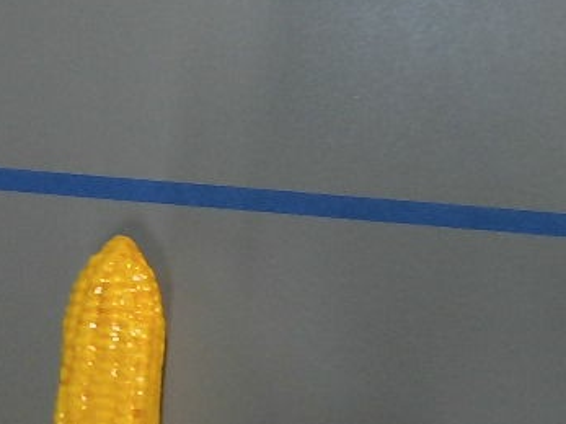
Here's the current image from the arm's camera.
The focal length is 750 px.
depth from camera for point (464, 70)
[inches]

13 inches

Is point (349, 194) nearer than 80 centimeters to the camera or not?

yes

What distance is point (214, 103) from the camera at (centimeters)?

34 centimeters

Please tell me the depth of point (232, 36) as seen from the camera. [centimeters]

34 centimeters

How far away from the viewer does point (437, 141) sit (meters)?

0.32 meters

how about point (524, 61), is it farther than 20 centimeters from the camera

yes

